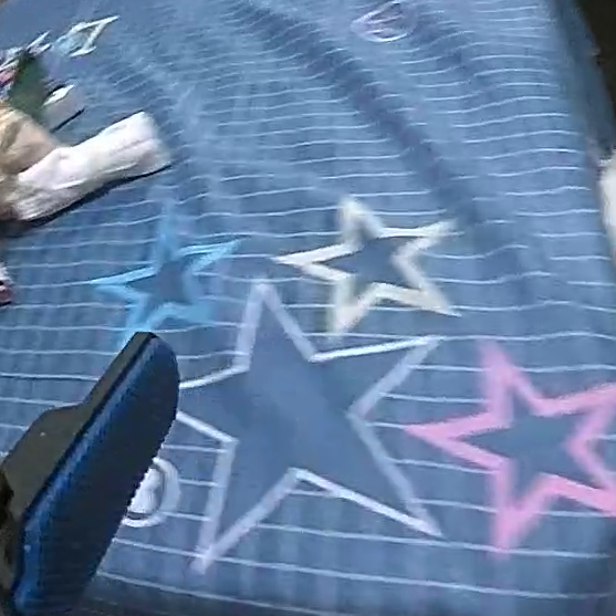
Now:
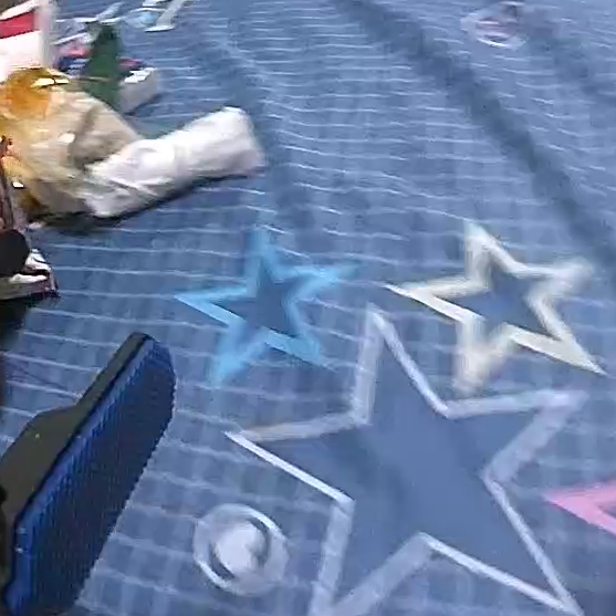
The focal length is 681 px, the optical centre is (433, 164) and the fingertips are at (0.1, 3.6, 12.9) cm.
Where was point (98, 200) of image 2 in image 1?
[24, 204]
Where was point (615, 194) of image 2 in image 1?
[480, 161]
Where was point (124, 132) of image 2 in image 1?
[45, 142]
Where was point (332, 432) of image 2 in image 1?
[218, 383]
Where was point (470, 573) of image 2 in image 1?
[336, 499]
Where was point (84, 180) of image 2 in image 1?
[11, 186]
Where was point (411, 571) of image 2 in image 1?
[283, 498]
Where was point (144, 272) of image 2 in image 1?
[65, 264]
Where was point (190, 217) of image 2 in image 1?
[104, 214]
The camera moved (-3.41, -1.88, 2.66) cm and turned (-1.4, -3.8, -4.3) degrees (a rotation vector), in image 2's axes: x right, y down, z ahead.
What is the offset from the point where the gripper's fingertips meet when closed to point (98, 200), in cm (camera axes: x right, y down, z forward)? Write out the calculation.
Match in image 1: (24, 204)
Lens distortion: noticeable, but triangulation still works here
Without the rotation = (24, 204) rotated by (1.4, 3.8, 4.3) degrees = (82, 158)
Disparity in y = 158 - 200 = -42 px
Pixels from centre = 158 - 164 = -6 px
Depth = (focal length · move down - pixels from centre · move ahead) / disparity = (681 · (-1.88) - (-6) · 2.66) / (-42) = (-1280.28 - (-15.96)) / (-42) = -1264.32 / (-42) = 30.1 cm
Right of the camera ≈ -16.2 cm
Down from the camera ≈ 1.8 cm
From the fingertips = (right, down, depth) - fingertips = (-16.2, 1.8, 30.1) - (0.1, 3.6, 12.9) = (-16.3, -1.8, 17.2) cm
Would the fingertips close on that exact spot? no
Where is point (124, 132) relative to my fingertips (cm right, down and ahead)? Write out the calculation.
Match in image 1: (45, 142)
Lens distortion: too large to triangulate
Depth by eye ≈ 31.1 cm
Right of the camera ≈ -15.2 cm
Down from the camera ≈ -1.6 cm
From the fingertips = (right, down, depth) - fingertips = (-15.2, -1.6, 31.1) - (0.1, 3.6, 12.9) = (-15.3, -5.2, 18.2) cm
Would the fingertips close on that exact spot? no
